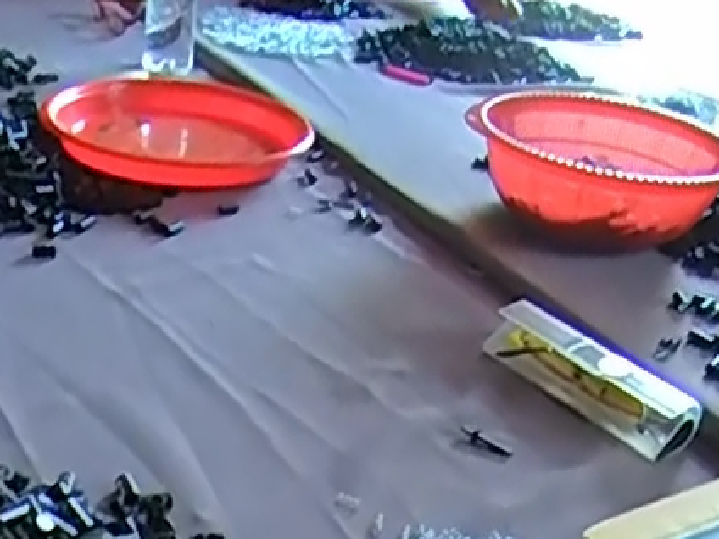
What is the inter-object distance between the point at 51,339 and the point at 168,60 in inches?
27.57

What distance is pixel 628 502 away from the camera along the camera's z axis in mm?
618

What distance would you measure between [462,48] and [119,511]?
1048 mm

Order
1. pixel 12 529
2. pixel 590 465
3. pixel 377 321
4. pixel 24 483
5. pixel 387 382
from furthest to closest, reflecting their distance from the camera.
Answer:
pixel 377 321, pixel 387 382, pixel 590 465, pixel 24 483, pixel 12 529

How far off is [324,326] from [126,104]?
0.45m

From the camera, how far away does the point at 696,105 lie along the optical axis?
1.41 m

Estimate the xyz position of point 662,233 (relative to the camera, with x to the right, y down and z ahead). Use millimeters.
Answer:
(267, -32, 900)

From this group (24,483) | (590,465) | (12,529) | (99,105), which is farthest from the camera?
(99,105)

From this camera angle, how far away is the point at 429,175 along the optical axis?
104.2 cm

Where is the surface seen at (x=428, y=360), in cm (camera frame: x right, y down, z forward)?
(4.8, 6.4, 72.4)

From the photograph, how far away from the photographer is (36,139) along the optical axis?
0.96 metres

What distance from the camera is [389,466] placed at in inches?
24.39

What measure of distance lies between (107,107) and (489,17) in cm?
73.0

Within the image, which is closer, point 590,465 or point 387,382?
point 590,465

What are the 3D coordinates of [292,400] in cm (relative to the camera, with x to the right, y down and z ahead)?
(-4.3, 8.5, 66.7)

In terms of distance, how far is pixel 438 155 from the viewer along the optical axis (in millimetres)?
1095

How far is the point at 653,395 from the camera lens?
2.197 feet

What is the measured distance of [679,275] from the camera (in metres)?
0.90

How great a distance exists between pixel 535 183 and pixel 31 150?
0.45m

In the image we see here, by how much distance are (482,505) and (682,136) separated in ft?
1.79

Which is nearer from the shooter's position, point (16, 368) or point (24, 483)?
point (24, 483)

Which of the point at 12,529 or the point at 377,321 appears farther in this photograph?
the point at 377,321

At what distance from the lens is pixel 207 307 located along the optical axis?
0.77 meters
